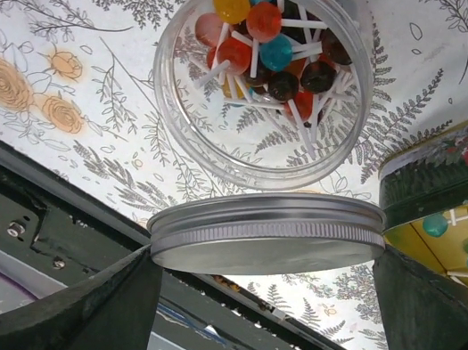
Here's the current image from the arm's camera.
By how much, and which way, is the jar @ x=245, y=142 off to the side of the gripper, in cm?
It comes to 1.4cm left.

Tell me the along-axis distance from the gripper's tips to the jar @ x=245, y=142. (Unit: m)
It's 0.098m.

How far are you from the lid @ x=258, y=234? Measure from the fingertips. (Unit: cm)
About 4.1cm.

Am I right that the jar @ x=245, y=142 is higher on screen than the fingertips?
Yes.

